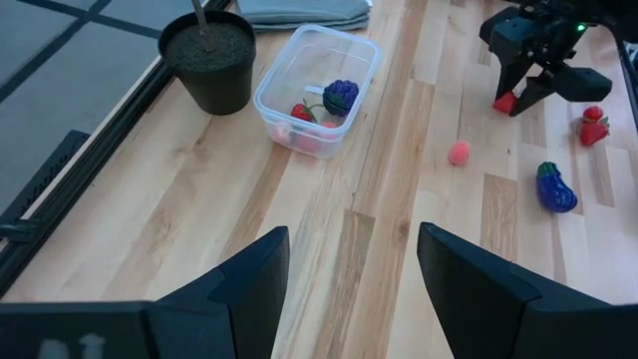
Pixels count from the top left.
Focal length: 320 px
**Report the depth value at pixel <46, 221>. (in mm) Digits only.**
361

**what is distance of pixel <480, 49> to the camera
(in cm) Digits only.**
57.8

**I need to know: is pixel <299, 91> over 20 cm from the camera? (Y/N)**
Y

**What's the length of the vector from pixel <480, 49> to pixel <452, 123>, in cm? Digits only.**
19.6

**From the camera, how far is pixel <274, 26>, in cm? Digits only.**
55.9

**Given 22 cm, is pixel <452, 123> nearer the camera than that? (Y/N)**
N

